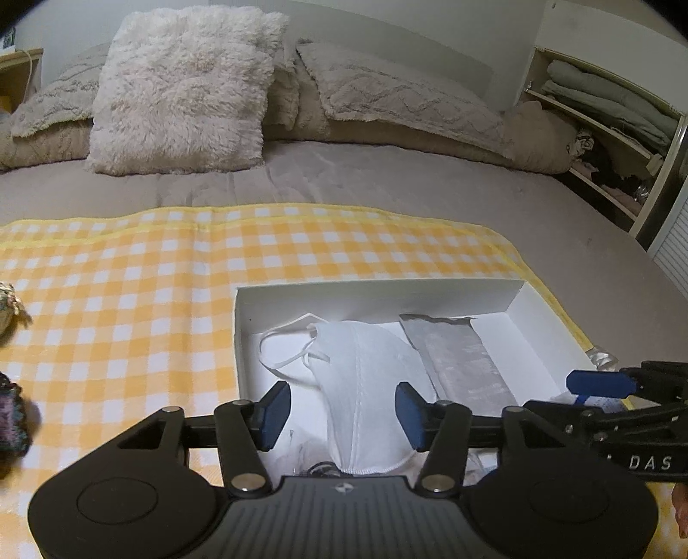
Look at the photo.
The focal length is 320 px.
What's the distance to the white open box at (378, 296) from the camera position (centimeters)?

Around 28.2 cm.

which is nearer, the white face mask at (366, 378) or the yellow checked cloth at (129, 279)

The white face mask.

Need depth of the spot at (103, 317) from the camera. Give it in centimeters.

Around 23.8 cm.

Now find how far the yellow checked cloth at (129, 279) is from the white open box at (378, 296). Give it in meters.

Around 0.251 m.

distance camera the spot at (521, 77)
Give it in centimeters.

Around 104.5 cm.

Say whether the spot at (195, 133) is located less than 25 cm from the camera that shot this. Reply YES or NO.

NO.

